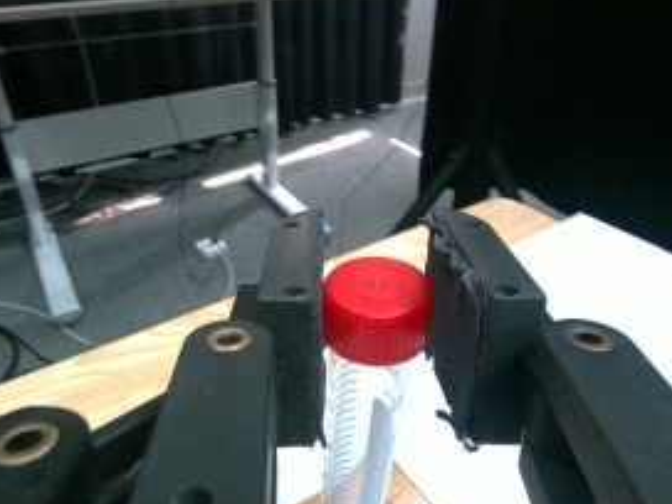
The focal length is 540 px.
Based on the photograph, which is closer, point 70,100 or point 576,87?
point 576,87

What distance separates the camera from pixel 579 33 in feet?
3.77

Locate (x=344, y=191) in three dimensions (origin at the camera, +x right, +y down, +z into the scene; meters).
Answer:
(0.030, -0.217, 1.917)

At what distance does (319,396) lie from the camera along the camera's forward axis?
3.18 inches

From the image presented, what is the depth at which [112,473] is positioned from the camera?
0.06 metres

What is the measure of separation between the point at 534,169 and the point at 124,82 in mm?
1367

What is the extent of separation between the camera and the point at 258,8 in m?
1.55

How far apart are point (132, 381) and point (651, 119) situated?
107.5 cm

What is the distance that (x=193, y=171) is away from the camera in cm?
203.4

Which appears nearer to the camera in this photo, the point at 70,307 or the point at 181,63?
the point at 70,307

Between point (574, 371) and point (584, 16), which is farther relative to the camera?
point (584, 16)

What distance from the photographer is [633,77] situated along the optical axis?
1.06m

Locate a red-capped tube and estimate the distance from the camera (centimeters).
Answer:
(371, 361), 8.8 centimeters

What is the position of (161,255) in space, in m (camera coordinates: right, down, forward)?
(-0.510, 0.010, 1.564)

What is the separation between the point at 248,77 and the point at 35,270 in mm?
1088

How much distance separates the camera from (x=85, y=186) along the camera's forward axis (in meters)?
1.85

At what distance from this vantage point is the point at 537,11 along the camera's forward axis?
1.24 meters

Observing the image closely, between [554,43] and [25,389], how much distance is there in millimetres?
1249
